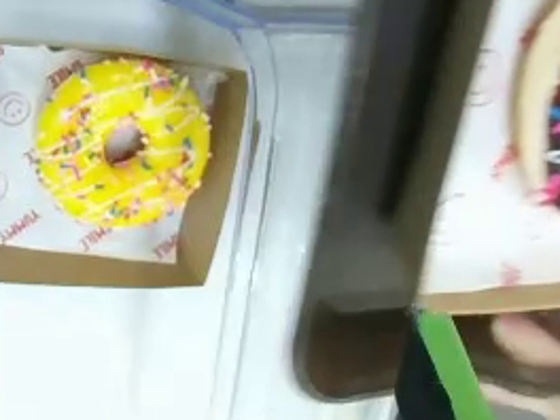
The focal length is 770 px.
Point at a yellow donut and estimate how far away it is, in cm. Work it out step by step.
Location: (124, 130)
Edges: (37, 143), (208, 143)
Apparent span = 208 − 37 = 171 px
True span ≈ 9.0 cm
Distance from the camera = focal length × true span / apparent span = 770 × 9.0 / 171 = 40.5 cm
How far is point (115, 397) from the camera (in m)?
0.47
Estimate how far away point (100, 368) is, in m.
0.47
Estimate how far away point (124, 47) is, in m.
0.40
